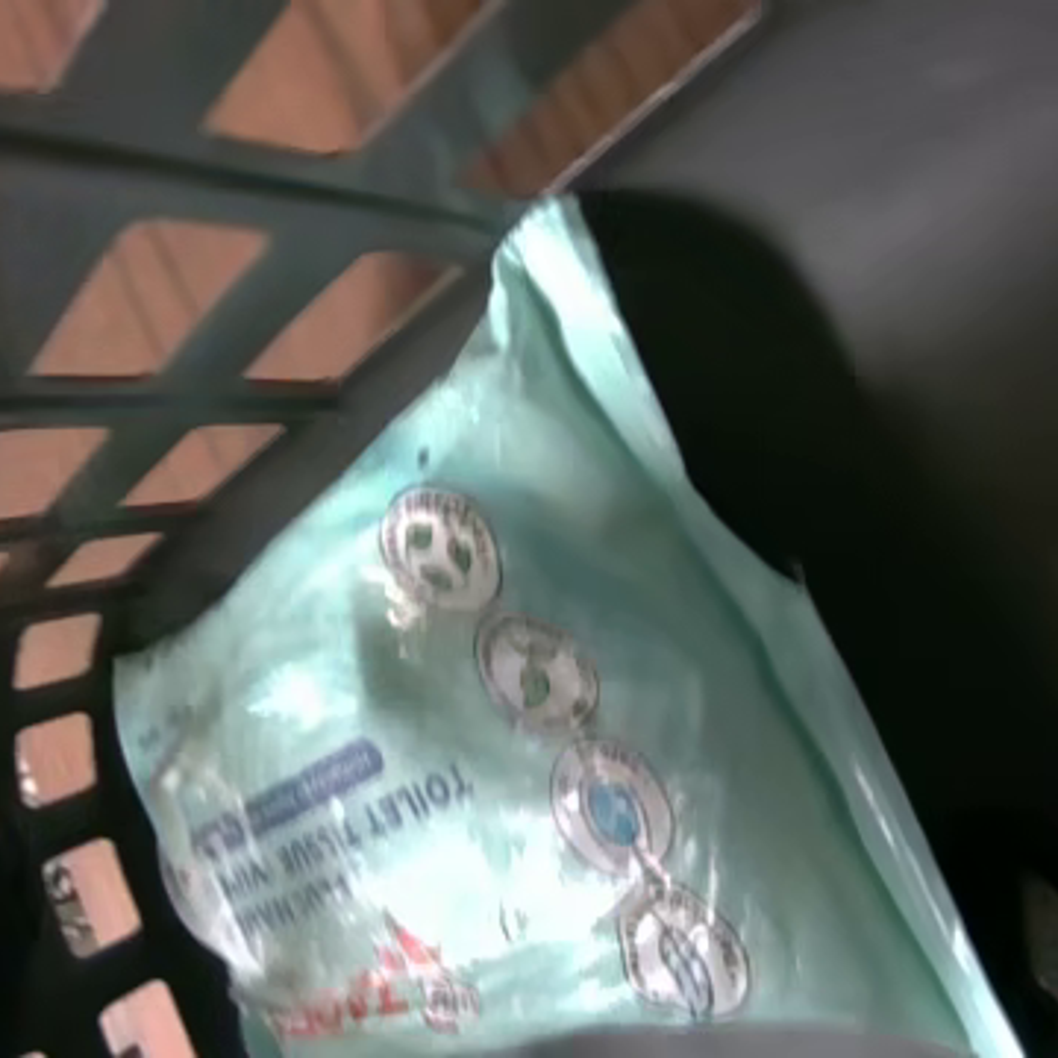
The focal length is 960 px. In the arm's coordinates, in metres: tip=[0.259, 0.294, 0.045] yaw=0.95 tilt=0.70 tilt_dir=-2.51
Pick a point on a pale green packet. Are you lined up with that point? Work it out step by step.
Pale green packet: at (527, 806)
Going straight down, the gripper lands at: (500, 850)
Error right in the picture ≈ 0.002 m
Error up in the picture ≈ 0.005 m
Picture right, in the arm's axes = (cos(yaw), sin(yaw)) = (cos(0.95), sin(0.95)) = (0.582, 0.813)
Picture up, in the arm's axes = (-sin(yaw), cos(yaw)) = (-0.813, 0.582)
Move = error right * picture right + error up * picture up = 0.002 * (0.582, 0.813) + 0.005 * (-0.813, 0.582) = (-0.003, 0.005) m
Target = tip + move = (0.259, 0.294) + (-0.003, 0.005) = (0.256, 0.299) m
Length of the move = sqrt((-0.003)^2 + 0.005^2) = 0.006 m
Lined up (within 0.02 m)? 0.006 < 0.02, so yes
